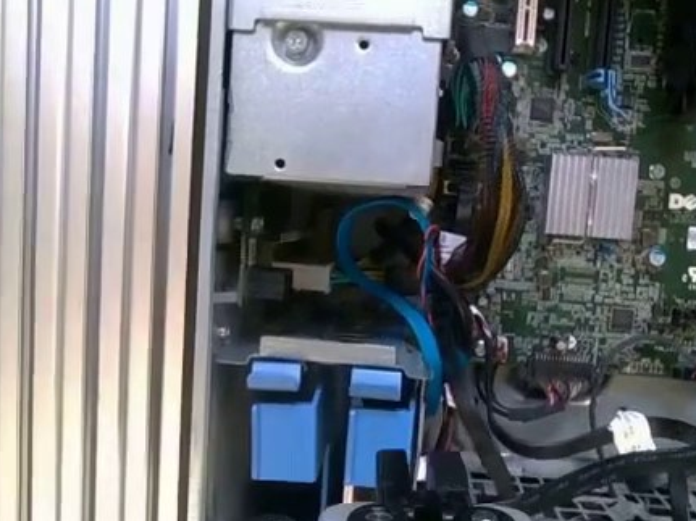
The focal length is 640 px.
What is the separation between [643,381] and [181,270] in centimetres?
26.8

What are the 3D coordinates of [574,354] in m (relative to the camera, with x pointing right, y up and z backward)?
(0.119, -0.049, -0.331)

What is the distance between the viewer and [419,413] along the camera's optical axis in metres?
0.20

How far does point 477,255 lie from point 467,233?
3.0 centimetres

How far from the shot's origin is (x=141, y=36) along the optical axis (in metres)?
0.37

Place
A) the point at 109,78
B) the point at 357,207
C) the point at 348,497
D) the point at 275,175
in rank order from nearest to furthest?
the point at 275,175
the point at 348,497
the point at 357,207
the point at 109,78

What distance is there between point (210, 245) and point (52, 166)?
23.1 cm

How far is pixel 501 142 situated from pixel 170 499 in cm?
29.0

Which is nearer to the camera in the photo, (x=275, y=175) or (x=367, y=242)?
(x=275, y=175)

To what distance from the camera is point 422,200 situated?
0.819 ft

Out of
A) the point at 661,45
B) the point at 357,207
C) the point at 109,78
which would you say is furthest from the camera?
the point at 109,78

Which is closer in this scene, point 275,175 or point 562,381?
point 275,175

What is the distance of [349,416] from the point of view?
21.4 cm

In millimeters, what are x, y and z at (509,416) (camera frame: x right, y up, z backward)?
(85, -82, -330)

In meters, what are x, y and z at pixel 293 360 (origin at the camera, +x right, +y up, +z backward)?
(-0.018, -0.033, -0.207)

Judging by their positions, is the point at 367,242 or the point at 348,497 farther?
the point at 367,242

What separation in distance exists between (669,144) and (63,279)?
0.34 m

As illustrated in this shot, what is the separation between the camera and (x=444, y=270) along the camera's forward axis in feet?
0.90

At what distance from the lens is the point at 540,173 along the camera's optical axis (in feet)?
1.07

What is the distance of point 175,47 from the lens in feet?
1.21

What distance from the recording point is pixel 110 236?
0.38 metres

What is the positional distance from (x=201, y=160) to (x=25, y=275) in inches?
9.66

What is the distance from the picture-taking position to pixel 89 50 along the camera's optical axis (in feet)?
1.23
